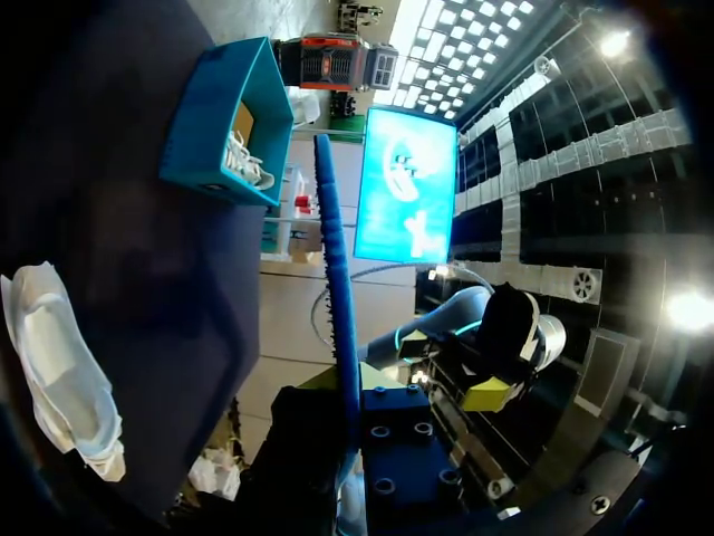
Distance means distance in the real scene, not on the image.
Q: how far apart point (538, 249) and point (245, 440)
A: 5.72 metres
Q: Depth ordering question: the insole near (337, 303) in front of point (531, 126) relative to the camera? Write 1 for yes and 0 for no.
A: 1
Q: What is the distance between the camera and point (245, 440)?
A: 2.14 metres
